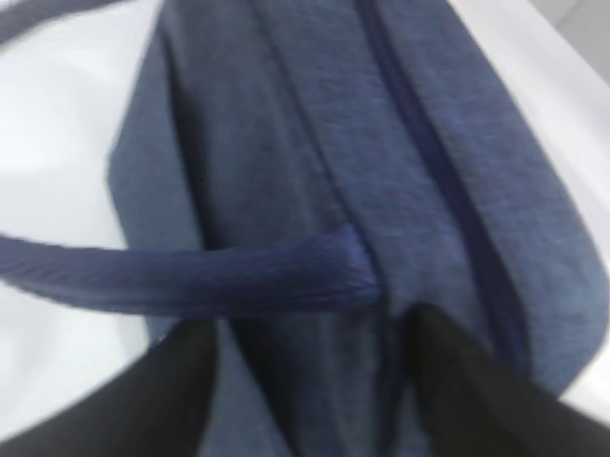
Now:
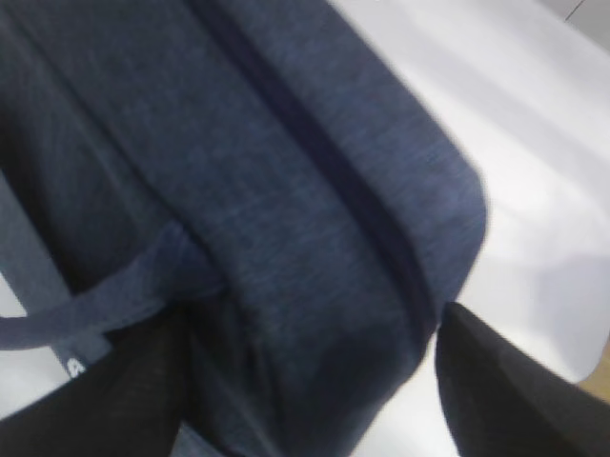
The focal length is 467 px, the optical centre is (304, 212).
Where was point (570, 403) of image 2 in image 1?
on the gripper
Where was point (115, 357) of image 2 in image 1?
on the gripper
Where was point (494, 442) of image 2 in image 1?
on the gripper
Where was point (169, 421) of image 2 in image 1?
on the gripper
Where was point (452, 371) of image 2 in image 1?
on the gripper
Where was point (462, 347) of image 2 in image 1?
on the gripper
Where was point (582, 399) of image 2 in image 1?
on the gripper
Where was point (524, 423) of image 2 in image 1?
on the gripper
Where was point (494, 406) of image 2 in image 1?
on the gripper
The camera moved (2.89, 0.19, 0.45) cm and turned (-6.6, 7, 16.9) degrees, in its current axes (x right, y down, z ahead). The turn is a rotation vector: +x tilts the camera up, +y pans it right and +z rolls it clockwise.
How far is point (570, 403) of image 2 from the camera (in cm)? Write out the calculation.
In image 1: it moves with the camera, so can't triangulate
Depth ≈ 7.5 cm
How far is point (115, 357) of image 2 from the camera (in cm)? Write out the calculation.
In image 1: it moves with the camera, so can't triangulate
Depth ≈ 8.9 cm
